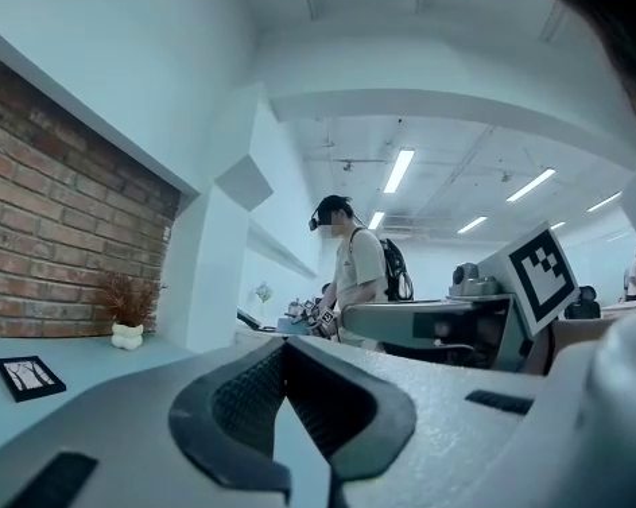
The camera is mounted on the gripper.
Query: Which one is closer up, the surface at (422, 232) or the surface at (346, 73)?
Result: surface at (346, 73)
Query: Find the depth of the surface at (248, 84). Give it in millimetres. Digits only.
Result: 1075
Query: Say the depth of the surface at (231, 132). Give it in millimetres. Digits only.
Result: 855
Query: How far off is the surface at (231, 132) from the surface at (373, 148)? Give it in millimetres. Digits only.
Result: 2535
